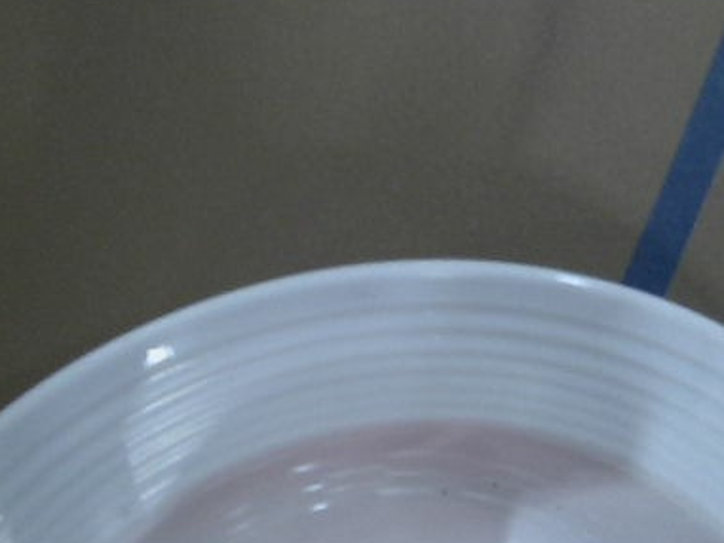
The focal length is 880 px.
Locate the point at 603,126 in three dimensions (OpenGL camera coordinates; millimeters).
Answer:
(47, 28, -175)

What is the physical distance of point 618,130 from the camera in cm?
17.6

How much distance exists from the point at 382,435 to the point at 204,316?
39 mm

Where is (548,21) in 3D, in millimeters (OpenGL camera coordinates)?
(36, 48, -171)

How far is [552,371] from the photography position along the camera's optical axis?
14.9 cm

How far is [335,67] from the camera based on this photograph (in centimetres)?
16.7

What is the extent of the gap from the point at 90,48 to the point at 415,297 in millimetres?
76

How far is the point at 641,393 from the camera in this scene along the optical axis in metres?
0.15

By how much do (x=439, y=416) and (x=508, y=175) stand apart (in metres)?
0.05

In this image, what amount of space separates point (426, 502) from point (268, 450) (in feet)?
0.11

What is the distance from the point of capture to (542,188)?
0.575ft

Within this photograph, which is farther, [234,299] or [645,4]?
[645,4]

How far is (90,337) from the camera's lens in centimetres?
16.6

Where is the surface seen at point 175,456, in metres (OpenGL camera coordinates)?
(-0.031, -0.031, -0.145)

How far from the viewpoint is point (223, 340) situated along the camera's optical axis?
0.14m

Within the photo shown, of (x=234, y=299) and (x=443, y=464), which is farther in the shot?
(x=443, y=464)

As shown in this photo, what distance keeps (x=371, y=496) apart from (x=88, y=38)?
98 millimetres

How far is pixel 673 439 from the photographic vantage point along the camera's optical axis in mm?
154

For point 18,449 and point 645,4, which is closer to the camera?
point 18,449

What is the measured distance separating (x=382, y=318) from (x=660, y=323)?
0.05 meters

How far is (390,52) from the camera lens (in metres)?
0.17
